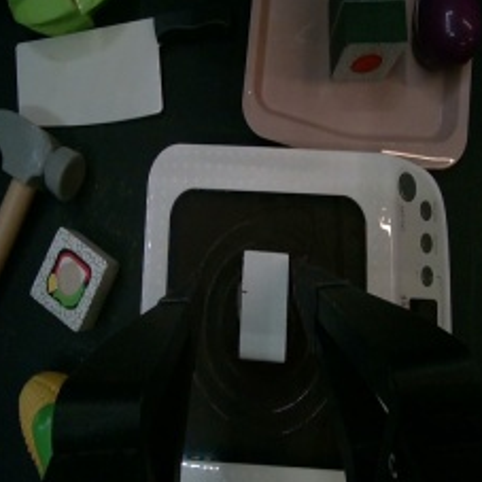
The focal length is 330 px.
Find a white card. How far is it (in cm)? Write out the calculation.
Pixel: (94, 73)
Edge pixels: (17, 91), (159, 65)
Size in the image = sqrt((159 - 17)^2 + (91 - 65)^2) = 144 px
Physical size: about 10.3 cm
Distance = focal length * physical size / size in the image = 330 * 10.3 / 144 = 23.6 cm
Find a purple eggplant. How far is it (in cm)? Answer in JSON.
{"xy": [449, 9], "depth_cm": 20.2}
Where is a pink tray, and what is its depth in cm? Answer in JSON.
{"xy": [289, 85], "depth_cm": 22.6}
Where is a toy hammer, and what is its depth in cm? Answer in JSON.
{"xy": [24, 158], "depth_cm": 20.5}
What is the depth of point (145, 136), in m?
0.227
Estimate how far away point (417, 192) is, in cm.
19.0
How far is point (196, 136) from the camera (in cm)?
22.6
